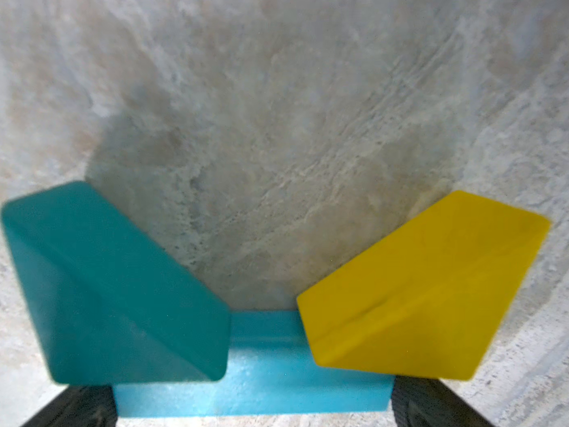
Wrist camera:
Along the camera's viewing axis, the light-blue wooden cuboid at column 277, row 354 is 8.2cm out.
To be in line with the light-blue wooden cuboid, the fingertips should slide 0.7cm to the right.
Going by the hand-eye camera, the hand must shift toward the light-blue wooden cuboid up.
